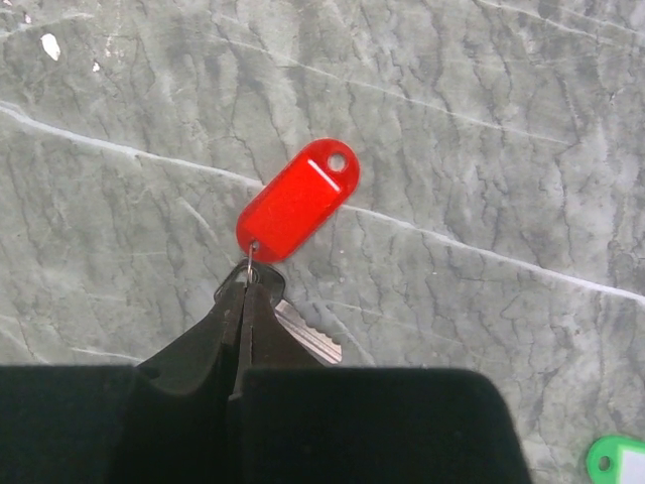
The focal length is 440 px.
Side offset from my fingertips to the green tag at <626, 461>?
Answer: Should be 0.147 meters right.
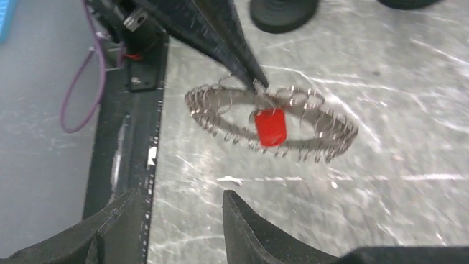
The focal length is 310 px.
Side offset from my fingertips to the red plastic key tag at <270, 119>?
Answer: Should be 0.060 meters right.
